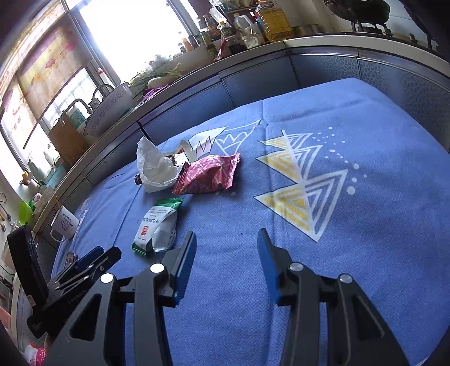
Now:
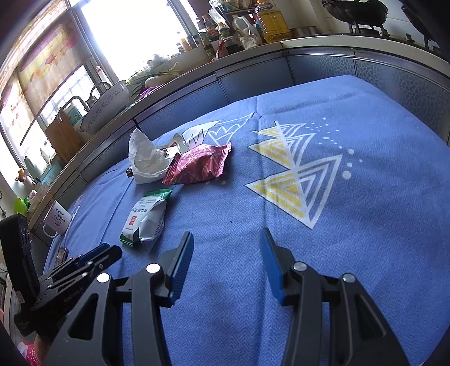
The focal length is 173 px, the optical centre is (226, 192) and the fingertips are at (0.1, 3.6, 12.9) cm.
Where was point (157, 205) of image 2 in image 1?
[169, 216]
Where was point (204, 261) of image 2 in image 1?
[217, 271]
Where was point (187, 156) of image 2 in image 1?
[196, 166]
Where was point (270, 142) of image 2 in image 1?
[278, 155]
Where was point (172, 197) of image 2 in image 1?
[183, 207]
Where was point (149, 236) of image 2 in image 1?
[163, 247]
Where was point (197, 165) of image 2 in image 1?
[206, 176]
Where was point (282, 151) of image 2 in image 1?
[290, 164]
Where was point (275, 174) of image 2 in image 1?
[283, 187]
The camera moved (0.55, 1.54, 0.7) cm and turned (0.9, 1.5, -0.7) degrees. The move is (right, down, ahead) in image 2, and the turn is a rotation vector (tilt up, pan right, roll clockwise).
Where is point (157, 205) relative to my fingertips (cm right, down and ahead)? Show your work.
Match in image 1: (169, 216)
Lens distortion: small
With the camera's turn undone = (169, 216) rotated by (-0.9, -1.5, 0.7) degrees = (163, 218)
Disparity in y = 218 - 205 = 13 px
Pixels from centre = 218 - 192 = 26 px
Depth = (focal length * move down - pixels from centre * move ahead) / disparity = (173 * 1.54 - 26 * 0.7) / 13 = (266.42 - 18.2) / 13 = 248.22 / 13 = 19.1 cm
Right of the camera: about -8.1 cm
Down from the camera: about 1.6 cm
Offset = (right, down, depth) - fingertips = (-8.1, 1.6, 19.1) - (0.1, 3.6, 12.9) = (-8.2, -2.0, 6.2) cm
Between the fingers? no
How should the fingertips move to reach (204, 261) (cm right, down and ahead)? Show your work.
Match in image 1: (217, 271)
Lens distortion: too large to triangulate
Depth by eye: about 13.4 cm
Right of the camera: about -1.8 cm
Down from the camera: about 5.7 cm
Offset = (right, down, depth) - fingertips = (-1.8, 5.7, 13.4) - (0.1, 3.6, 12.9) = (-1.9, 2.1, 0.5) cm
Between the fingers? no
